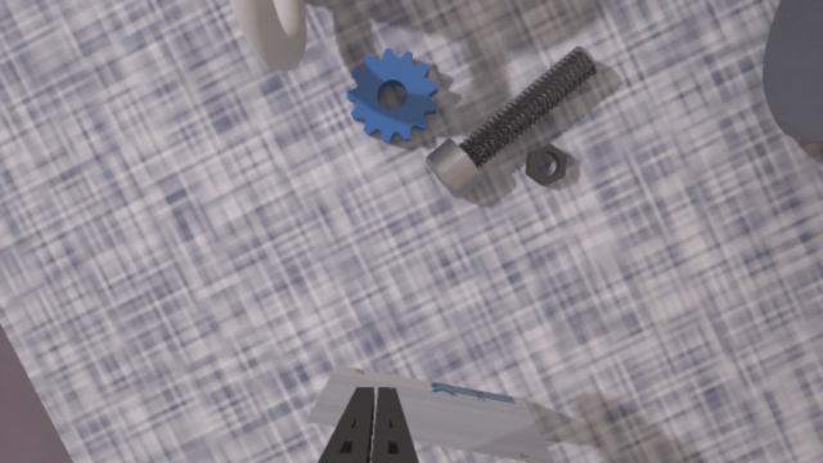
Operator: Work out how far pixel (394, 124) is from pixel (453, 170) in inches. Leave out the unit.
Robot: 1.1
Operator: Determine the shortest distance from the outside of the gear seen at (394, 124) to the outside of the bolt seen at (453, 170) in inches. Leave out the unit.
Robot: 0.3
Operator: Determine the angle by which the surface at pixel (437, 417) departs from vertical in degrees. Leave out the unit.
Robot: 0
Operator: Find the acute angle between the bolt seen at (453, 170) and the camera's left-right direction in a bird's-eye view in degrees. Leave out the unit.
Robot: 39
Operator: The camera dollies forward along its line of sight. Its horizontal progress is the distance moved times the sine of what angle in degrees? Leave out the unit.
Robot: 4
